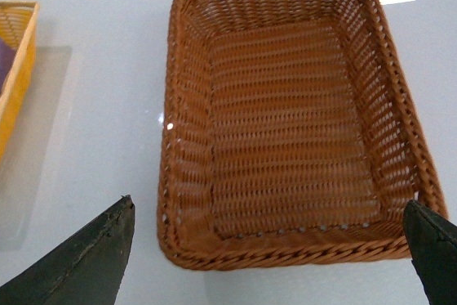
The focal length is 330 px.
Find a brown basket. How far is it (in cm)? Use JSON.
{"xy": [295, 159], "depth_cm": 35.7}
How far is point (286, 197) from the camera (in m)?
0.336
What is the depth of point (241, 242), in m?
0.302
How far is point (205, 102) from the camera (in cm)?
39.0
